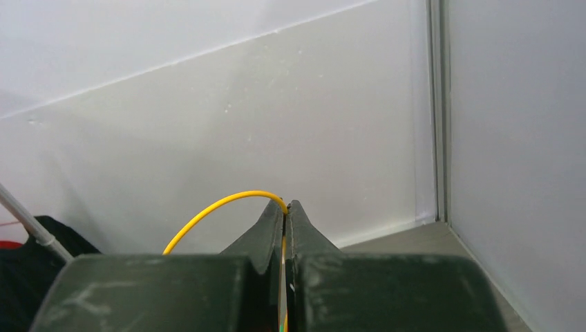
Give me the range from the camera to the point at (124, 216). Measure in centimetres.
74.8cm
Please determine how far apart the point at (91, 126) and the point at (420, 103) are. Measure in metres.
0.714m
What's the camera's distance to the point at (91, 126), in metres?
0.627m
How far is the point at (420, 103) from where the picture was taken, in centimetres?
66.3cm
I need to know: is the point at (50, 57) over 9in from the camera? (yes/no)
yes
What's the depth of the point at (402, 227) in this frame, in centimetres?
82.8cm
